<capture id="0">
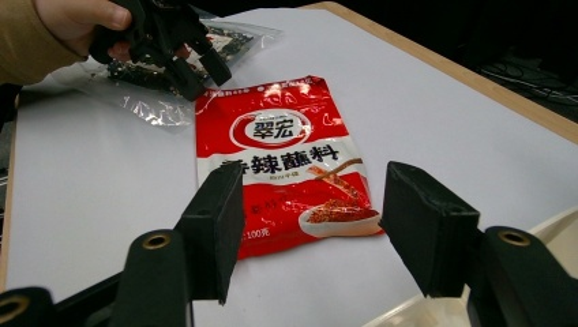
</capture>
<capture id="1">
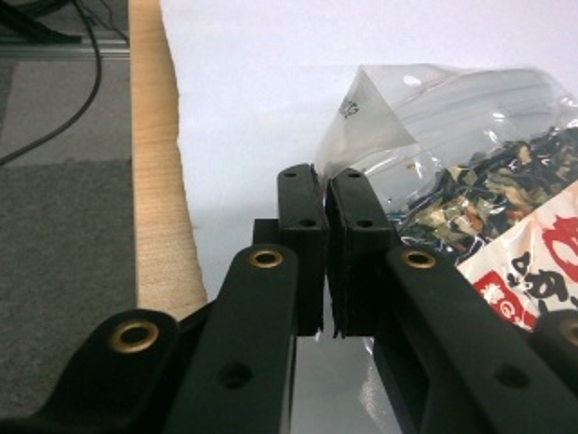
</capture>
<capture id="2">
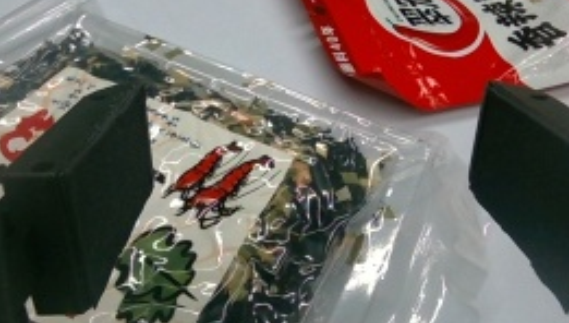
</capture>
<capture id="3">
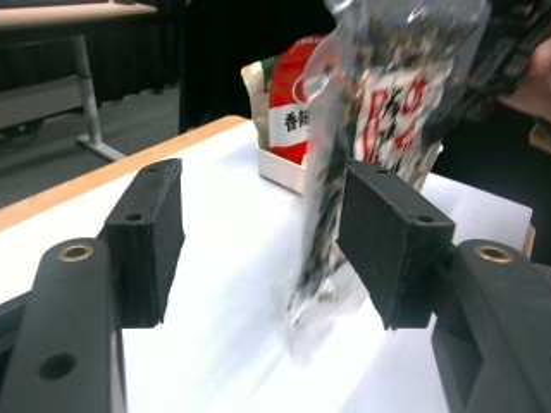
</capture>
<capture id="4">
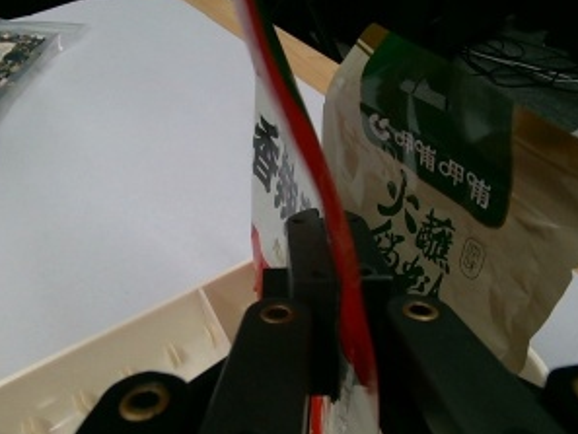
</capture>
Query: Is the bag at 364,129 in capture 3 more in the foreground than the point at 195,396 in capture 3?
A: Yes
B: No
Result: A
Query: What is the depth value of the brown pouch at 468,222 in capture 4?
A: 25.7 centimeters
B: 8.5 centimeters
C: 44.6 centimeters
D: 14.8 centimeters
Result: D
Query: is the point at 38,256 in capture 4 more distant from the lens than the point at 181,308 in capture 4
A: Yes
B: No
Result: A
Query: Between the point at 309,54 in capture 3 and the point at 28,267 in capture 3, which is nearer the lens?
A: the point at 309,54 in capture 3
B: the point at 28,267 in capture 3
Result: B
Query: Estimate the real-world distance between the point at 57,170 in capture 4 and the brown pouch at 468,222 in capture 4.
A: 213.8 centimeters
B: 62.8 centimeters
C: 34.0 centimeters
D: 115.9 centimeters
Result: C
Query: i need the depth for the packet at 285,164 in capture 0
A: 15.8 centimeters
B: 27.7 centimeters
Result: B
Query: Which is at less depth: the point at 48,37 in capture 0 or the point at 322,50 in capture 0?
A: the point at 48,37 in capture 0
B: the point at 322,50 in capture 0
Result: A
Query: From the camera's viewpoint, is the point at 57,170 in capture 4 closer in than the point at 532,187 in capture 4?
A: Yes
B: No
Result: B
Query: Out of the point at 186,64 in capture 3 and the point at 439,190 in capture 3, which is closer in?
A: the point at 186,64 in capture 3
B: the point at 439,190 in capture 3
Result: B
